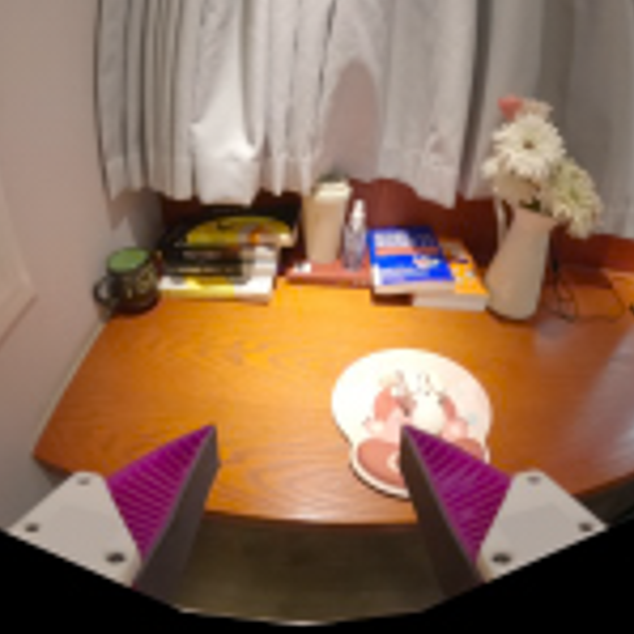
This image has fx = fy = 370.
Operator: quick q: the spot at pixel x=406, y=274 farther from cam than the spot at pixel x=389, y=359? Answer yes or no.
Robot: Yes
Operator: quick q: the spot at pixel x=27, y=436 farther from cam than the spot at pixel x=546, y=380? Answer yes or no.
Robot: No
Operator: quick q: the spot at pixel x=227, y=87 farther from cam than the spot at pixel x=423, y=342? Answer yes or no.
Robot: No
Operator: What's the length of the vector from the spot at pixel x=423, y=342 to the spot at pixel x=27, y=436?
Robot: 63.0 centimetres
Operator: Give the depth of the spot at pixel x=27, y=163 relative to the camera.
Robot: 34.3 centimetres
